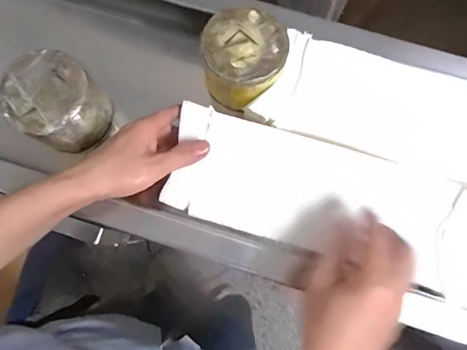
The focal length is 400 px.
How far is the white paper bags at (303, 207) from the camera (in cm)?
42.5
